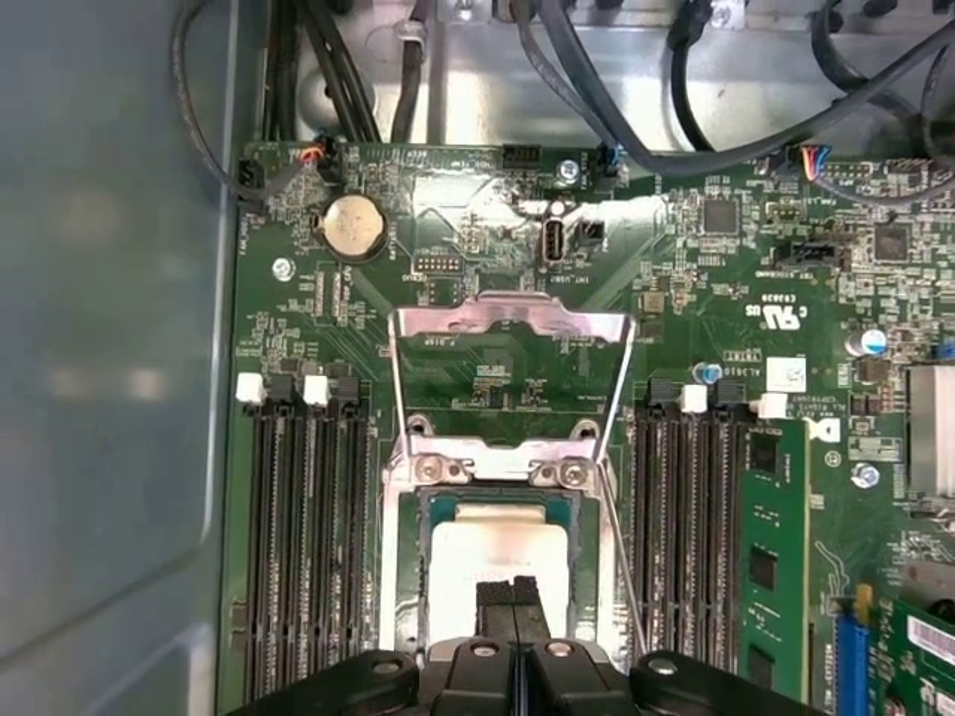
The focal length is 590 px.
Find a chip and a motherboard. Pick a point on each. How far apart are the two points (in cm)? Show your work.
Chip: at (721, 212), depth ≈ 19.9 cm
Motherboard: at (512, 354), depth ≈ 19.6 cm
Gap in the image plane ≈ 8.5 cm
Depth gap = 19.9 − 19.6 = 0.3 cm
Total distance = √(gap in the image plane² + depth gap²) = √(8.5² + 0.3²) = 8.5 cm
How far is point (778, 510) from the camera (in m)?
0.171
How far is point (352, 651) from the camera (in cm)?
19.0
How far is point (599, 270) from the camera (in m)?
0.198
